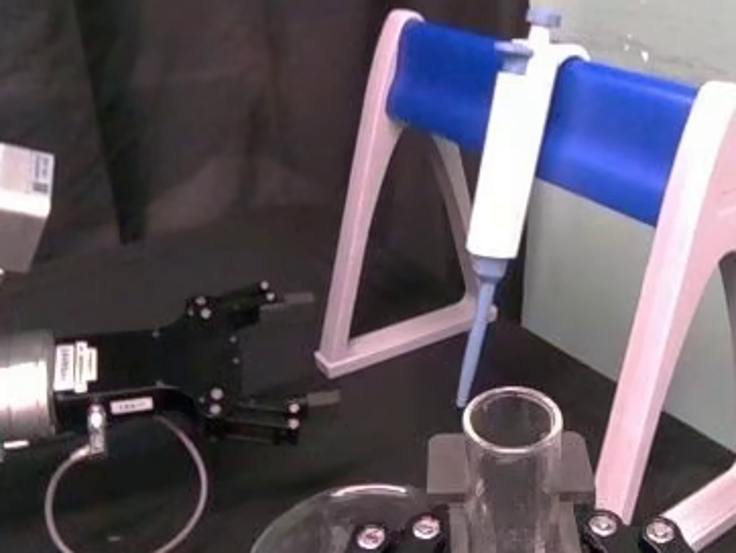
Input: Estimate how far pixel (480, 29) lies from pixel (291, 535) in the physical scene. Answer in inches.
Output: Estimated: 27.2 in.
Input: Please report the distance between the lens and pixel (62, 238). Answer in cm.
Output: Depth: 85.4 cm.
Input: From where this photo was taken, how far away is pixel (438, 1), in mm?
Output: It's roughly 879 mm from the lens.
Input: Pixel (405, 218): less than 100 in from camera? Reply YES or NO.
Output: YES
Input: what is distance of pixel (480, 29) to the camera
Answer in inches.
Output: Close to 35.1 in.
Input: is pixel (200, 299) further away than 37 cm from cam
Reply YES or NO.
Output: YES
